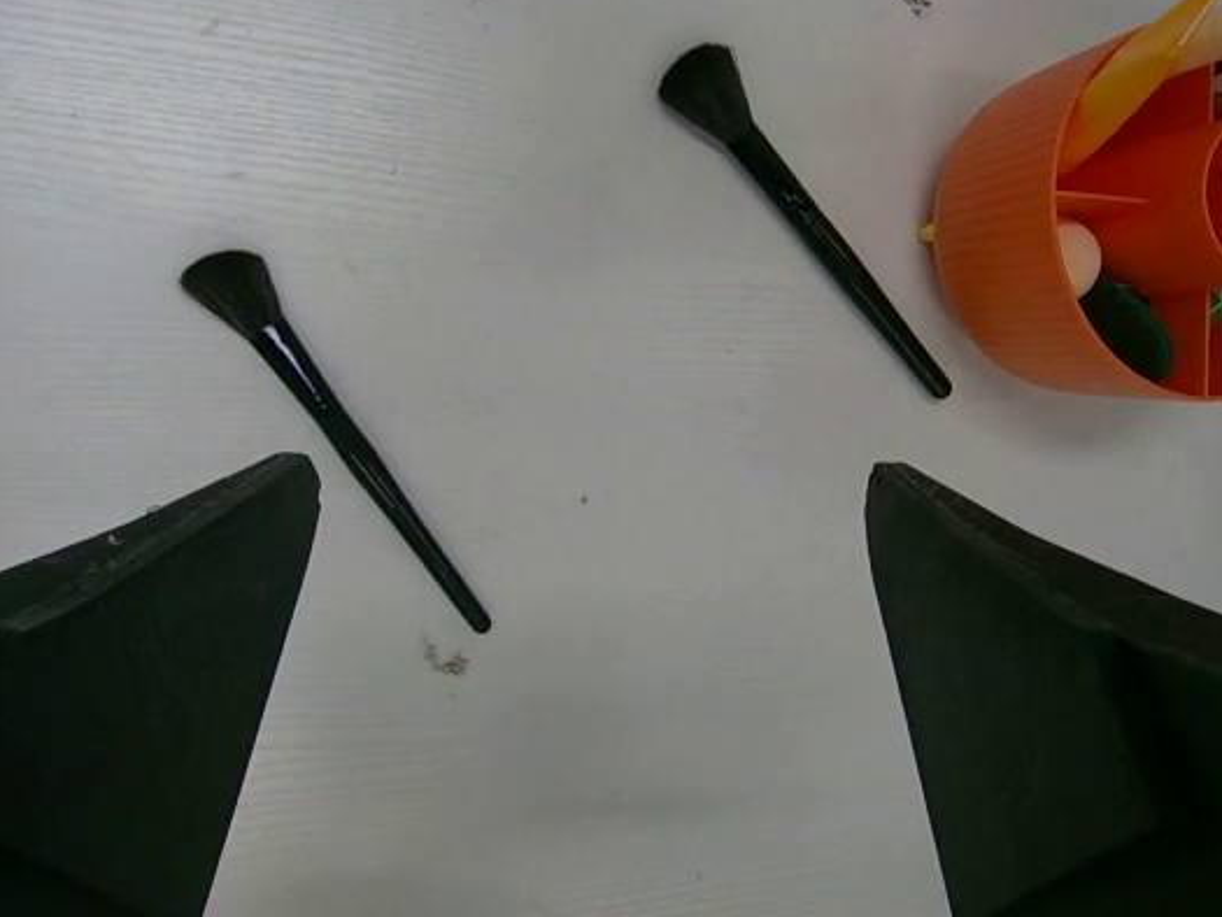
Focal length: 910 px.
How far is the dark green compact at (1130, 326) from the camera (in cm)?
33.8
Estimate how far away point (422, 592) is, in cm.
35.2
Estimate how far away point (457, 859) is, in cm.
35.6
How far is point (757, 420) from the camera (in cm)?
39.1
